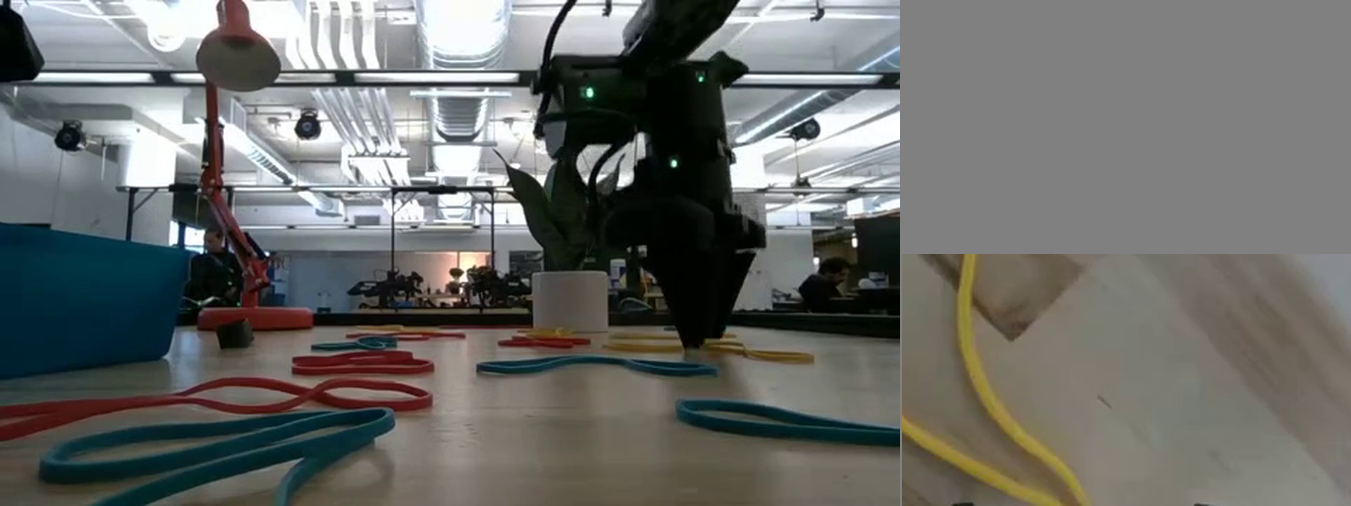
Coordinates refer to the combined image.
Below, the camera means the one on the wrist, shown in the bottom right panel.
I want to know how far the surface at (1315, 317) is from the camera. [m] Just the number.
0.107
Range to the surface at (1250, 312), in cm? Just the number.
10.4
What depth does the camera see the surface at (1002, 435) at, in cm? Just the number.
10.0
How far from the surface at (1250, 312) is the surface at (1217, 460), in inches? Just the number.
1.1
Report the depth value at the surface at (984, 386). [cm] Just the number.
9.6
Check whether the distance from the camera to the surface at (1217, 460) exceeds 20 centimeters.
No
